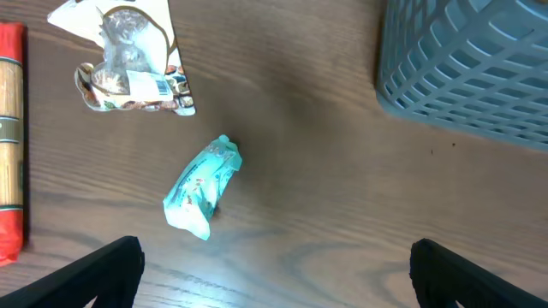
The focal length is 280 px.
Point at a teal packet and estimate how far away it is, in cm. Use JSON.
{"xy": [191, 200], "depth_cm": 29.1}
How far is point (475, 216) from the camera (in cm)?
38.2
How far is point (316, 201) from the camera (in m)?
0.361
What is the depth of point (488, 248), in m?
0.373
